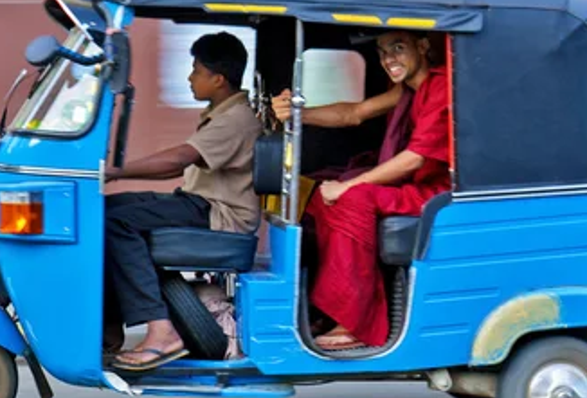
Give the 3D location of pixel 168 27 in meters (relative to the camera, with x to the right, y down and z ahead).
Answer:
(-0.73, -1.00, 8.99)

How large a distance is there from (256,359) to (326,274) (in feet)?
1.40

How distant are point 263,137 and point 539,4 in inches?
45.2

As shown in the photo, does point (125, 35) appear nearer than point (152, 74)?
Yes

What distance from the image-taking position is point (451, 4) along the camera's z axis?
577 centimetres

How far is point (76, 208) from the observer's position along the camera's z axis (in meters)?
5.71

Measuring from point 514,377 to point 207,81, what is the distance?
1.65m

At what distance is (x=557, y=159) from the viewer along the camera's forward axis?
19.2ft

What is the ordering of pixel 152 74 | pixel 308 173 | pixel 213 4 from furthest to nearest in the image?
1. pixel 152 74
2. pixel 308 173
3. pixel 213 4

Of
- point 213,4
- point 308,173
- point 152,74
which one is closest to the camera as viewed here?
point 213,4

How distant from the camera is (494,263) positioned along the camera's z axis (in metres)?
5.82

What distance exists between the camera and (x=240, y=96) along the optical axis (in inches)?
242

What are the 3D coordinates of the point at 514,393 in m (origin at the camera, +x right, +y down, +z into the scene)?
(0.83, 0.73, 5.89)

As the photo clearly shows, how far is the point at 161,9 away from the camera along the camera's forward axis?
5930mm

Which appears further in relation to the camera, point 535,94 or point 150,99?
point 150,99

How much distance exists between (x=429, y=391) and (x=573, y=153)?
6.20ft

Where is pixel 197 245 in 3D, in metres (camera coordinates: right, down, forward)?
(-0.37, 0.18, 5.94)

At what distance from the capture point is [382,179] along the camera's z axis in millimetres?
5950

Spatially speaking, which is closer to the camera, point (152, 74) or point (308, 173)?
point (308, 173)

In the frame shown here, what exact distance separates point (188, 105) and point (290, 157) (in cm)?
434

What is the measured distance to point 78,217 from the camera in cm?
571

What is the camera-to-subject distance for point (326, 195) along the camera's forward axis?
5950mm

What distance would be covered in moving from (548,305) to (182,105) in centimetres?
467
